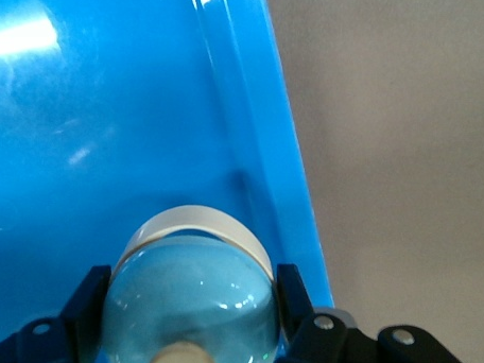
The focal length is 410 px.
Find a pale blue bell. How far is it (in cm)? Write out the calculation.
Pixel: (191, 300)
Edge pixels: (106, 295), (276, 295)
Apparent size = 276 - 106 = 170 px
True size ~ 5.4 cm
Distance = focal length * true size / apparent size = 410 * 5.4 / 170 = 13.0 cm
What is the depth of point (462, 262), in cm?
19.4
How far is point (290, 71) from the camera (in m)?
0.172
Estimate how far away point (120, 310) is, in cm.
12.5
